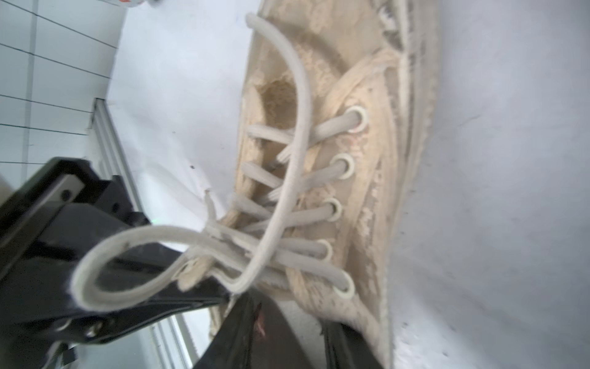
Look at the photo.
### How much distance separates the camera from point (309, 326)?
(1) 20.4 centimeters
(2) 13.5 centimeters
2

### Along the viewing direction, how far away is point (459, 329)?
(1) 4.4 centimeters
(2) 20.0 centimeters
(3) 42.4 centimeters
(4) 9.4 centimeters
4

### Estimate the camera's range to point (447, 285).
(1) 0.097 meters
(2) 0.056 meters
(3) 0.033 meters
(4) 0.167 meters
1

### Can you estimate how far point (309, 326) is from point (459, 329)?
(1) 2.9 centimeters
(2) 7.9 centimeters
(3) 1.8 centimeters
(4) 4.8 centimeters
2

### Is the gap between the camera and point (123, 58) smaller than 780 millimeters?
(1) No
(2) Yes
2

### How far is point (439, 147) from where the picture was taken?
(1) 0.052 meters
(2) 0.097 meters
2

